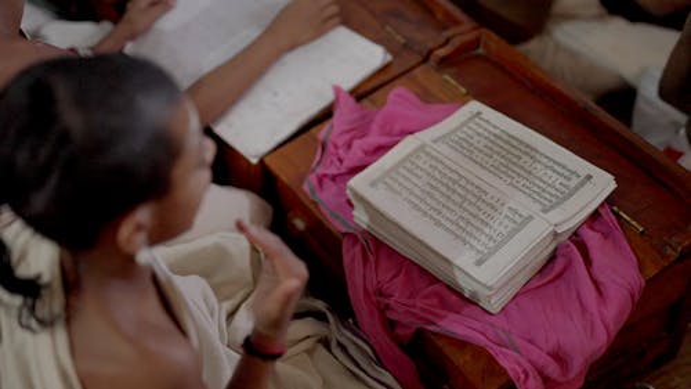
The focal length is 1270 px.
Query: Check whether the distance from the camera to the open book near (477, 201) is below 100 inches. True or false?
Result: true
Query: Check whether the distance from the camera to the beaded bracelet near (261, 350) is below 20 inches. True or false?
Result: false
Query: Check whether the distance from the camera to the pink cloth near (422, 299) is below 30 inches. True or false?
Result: false
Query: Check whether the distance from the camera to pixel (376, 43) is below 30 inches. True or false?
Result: false
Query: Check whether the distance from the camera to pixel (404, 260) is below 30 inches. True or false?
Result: false
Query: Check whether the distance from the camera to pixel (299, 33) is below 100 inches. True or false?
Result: true
